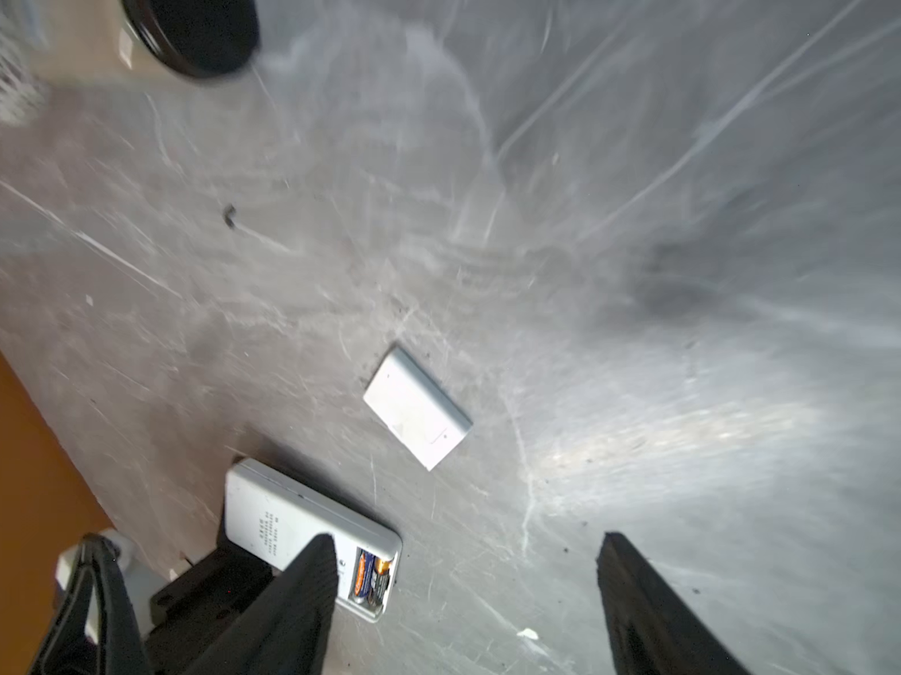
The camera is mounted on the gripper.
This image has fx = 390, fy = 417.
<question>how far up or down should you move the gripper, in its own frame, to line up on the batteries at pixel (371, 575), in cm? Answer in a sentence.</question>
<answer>For the arm to point straight at the batteries at pixel (371, 575), its up/down shift in the gripper's own frame is 14 cm down.</answer>
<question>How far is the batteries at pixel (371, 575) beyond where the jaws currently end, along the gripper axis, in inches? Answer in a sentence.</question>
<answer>Only counting the approach direction, the batteries at pixel (371, 575) is forward of the fingertip plane by 3 in.</answer>
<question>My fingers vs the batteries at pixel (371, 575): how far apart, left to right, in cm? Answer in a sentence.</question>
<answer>With respect to the gripper tips, the lateral displacement of the batteries at pixel (371, 575) is 6 cm to the left.</answer>
